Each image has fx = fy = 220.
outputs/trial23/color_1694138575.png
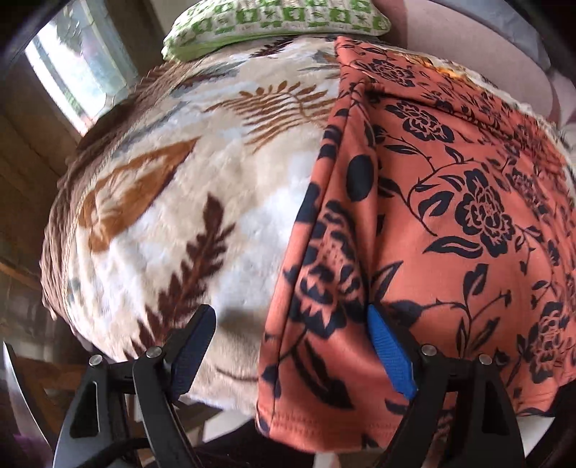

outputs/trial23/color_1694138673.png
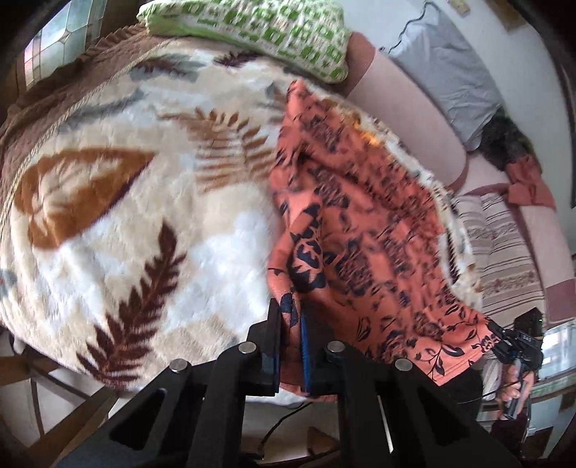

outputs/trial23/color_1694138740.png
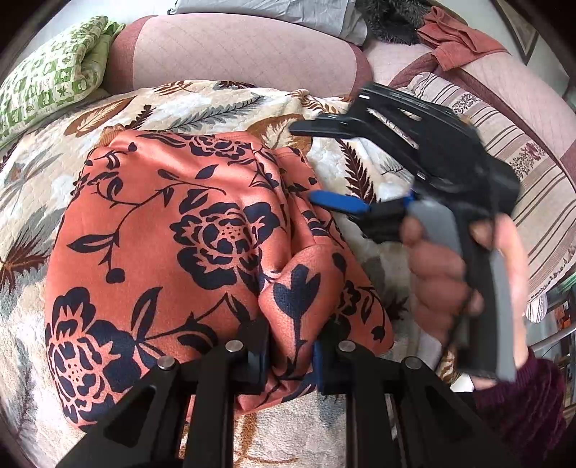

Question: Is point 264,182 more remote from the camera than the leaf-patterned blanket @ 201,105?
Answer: no

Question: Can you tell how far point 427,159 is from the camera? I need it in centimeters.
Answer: 11.2 cm

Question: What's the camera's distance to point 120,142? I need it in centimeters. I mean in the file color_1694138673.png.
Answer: 16.4 cm

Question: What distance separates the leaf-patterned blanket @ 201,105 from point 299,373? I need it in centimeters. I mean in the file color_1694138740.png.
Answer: 42.7 cm

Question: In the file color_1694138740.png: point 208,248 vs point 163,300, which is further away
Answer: point 208,248

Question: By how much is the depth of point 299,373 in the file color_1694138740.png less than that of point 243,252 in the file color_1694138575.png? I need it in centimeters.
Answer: 4.8 cm

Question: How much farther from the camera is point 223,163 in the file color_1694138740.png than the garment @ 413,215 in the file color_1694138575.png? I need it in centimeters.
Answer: 3.6 cm

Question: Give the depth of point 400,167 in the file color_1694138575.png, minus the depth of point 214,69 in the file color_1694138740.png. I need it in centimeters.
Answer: -24.5 cm

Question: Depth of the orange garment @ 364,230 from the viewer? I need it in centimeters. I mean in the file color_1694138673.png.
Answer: 27.5 cm

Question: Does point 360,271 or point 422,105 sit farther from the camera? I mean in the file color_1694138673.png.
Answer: point 422,105

